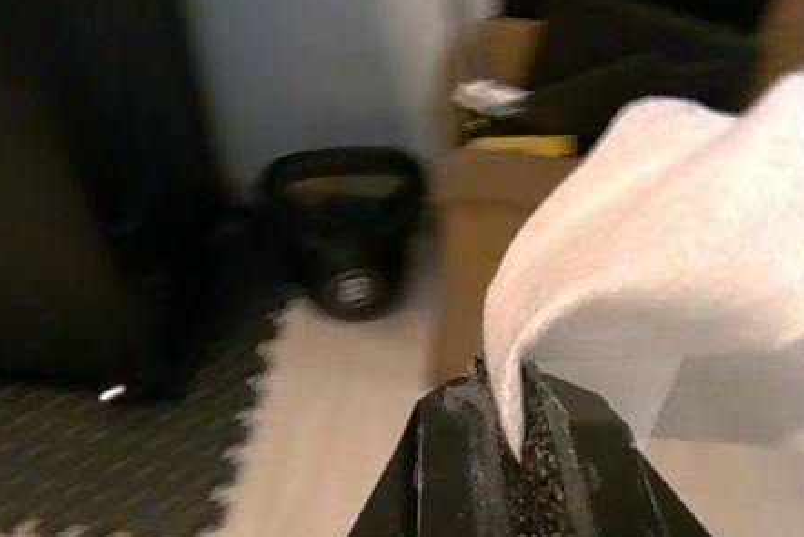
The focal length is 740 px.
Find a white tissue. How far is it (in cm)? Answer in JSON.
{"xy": [706, 233], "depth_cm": 8.4}
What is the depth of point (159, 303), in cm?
80.7
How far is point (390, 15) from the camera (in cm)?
86.2
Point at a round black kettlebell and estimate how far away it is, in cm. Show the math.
Position in the image: (342, 202)
Edge pixels: (342, 148), (342, 317)
Span in pixels = 317 − 148 = 169 px
Real span ≈ 21.6 cm
Depth = focal length × real span ÷ span in pixels = 740 × 21.6 ÷ 169 = 94.6 cm
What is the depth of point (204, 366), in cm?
91.9
